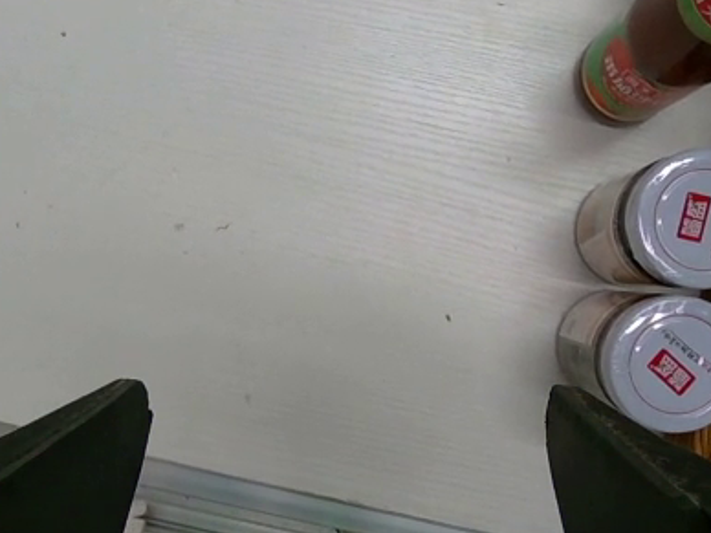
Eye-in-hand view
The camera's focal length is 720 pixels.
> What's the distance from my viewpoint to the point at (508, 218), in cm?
About 40.4 cm.
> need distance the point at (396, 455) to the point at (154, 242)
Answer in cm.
About 18.3 cm.
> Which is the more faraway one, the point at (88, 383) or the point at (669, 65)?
The point at (88, 383).
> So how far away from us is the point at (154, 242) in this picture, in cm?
About 41.0 cm.
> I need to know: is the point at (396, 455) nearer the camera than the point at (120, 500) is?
No.
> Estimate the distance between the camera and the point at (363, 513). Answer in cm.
About 40.6 cm.
